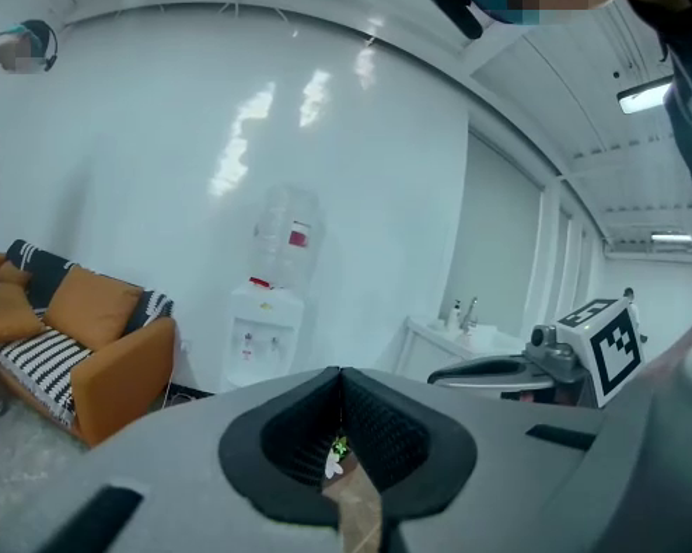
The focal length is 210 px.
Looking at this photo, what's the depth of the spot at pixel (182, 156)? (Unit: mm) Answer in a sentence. The distance from the camera to the spot at pixel (182, 156) is 877 millimeters.
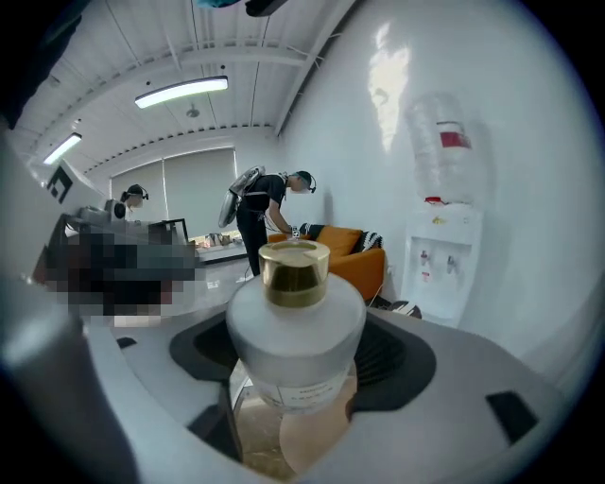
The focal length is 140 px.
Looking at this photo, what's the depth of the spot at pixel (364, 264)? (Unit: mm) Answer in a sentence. The distance from the camera to the spot at pixel (364, 264) is 965 millimeters.
